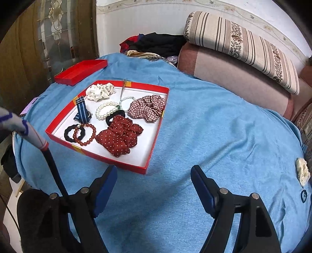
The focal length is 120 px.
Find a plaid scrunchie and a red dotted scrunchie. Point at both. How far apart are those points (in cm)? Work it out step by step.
Plaid scrunchie: pixel (148, 106), depth ≈ 27.9 cm
Red dotted scrunchie: pixel (119, 134), depth ≈ 21.6 cm
Offset across the image ≈ 8.4 cm
Depth offset = 27.9 - 21.6 = 6.3 cm
Distance = √(offset across the image² + depth offset²) = √(8.4² + 6.3²) = 10.5 cm
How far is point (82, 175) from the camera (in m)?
0.178
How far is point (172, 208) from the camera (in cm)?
16.0
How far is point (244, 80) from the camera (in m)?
0.430
